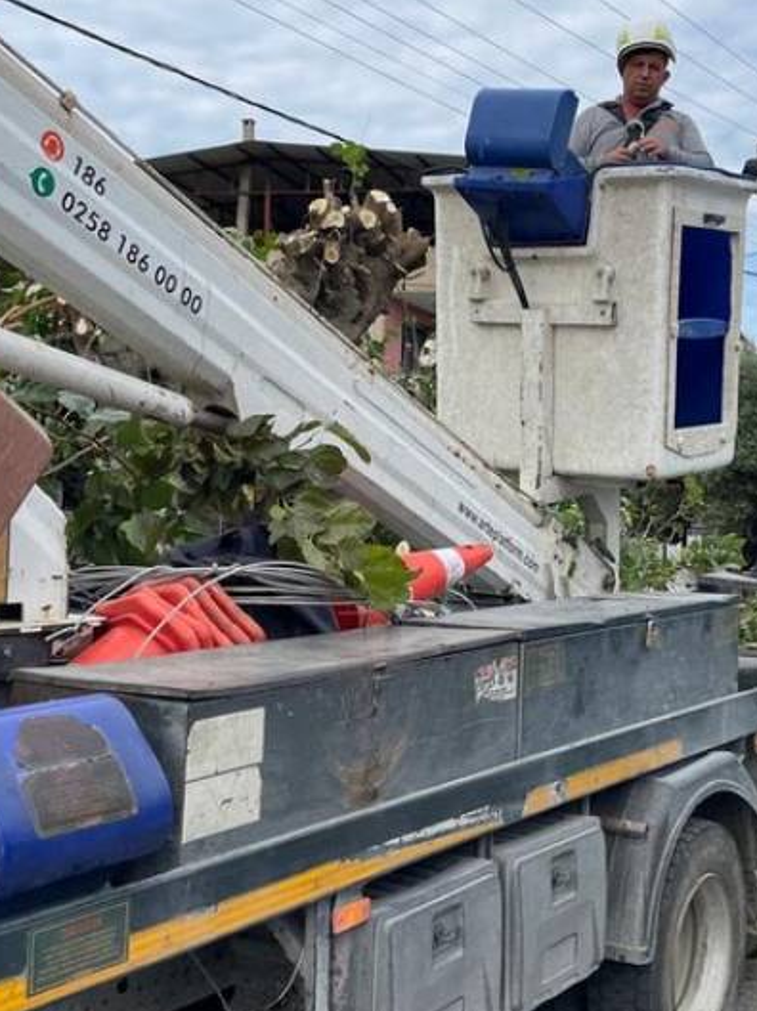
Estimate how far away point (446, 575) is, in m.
4.66
